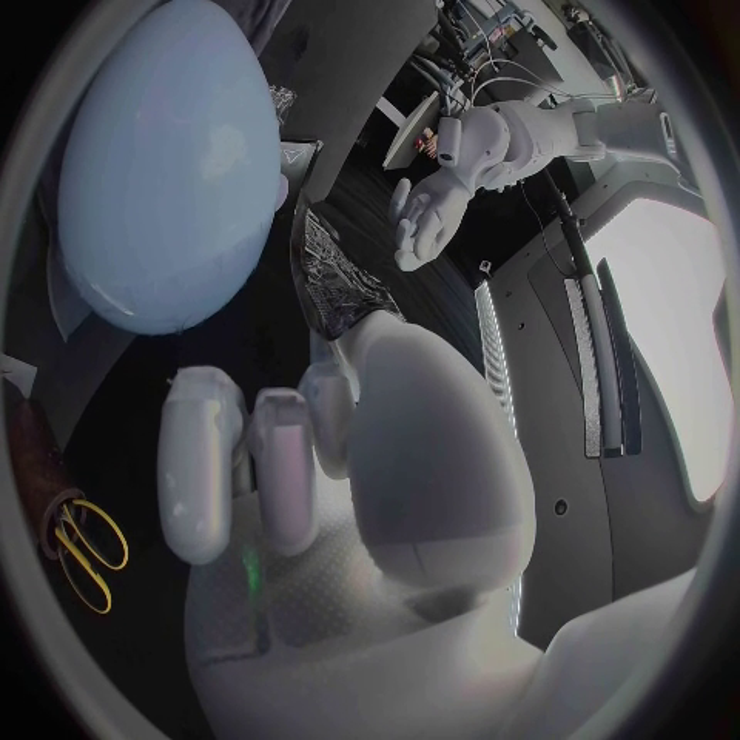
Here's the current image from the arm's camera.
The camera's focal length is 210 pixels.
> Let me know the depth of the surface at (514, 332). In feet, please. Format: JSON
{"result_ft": 5.9}
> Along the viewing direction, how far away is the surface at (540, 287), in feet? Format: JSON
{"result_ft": 5.5}
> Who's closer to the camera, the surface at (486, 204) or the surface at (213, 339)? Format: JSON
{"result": "surface at (213, 339)"}
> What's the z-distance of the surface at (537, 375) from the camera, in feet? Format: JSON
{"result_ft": 4.4}
